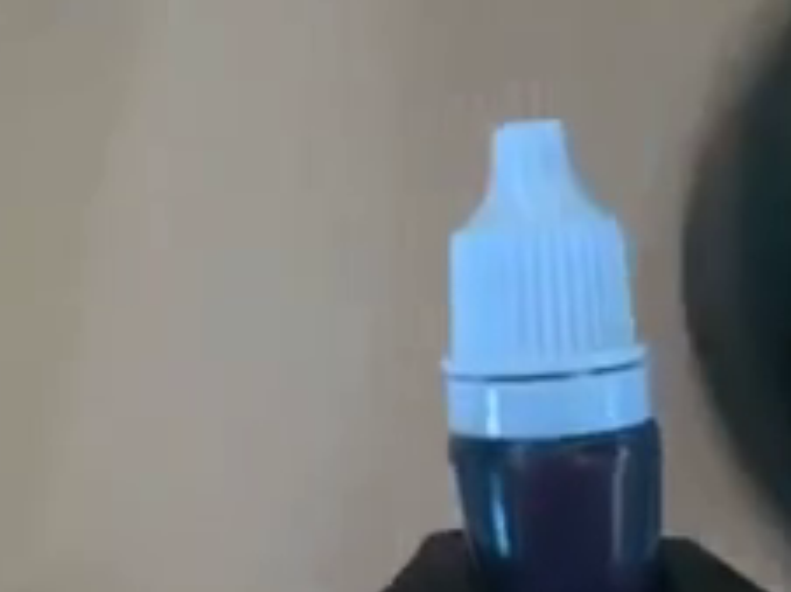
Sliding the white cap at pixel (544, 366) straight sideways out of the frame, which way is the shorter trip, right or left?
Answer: right
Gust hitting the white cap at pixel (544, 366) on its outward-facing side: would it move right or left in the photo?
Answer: left
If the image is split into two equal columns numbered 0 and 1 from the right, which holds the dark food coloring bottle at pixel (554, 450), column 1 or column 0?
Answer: column 0
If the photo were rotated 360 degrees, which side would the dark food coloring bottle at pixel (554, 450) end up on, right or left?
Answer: right
